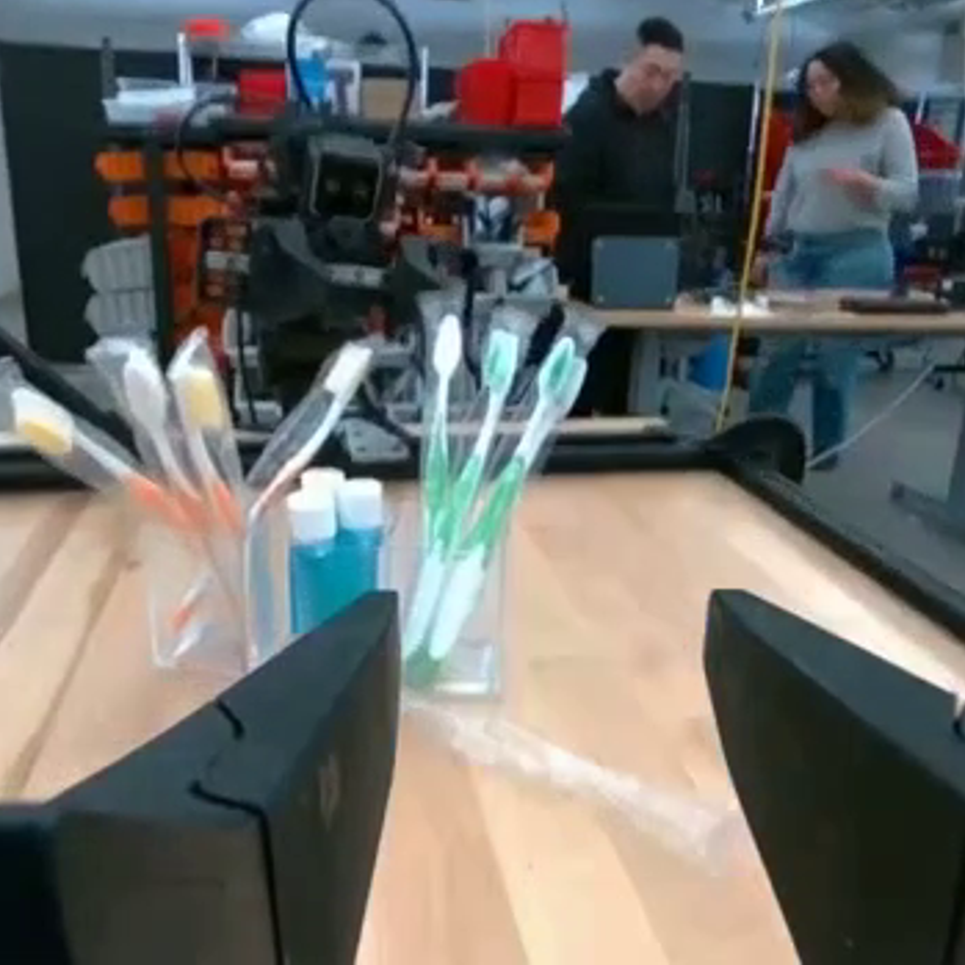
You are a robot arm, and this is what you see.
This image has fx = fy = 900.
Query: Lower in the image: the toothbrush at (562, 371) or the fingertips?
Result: The fingertips are lower in the image.
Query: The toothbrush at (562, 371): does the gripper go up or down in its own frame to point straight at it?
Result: It's down.
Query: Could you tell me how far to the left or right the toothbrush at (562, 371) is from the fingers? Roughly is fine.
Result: 0.04 metres right.
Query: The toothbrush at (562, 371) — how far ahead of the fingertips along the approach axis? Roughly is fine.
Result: Something like 0.40 metres.
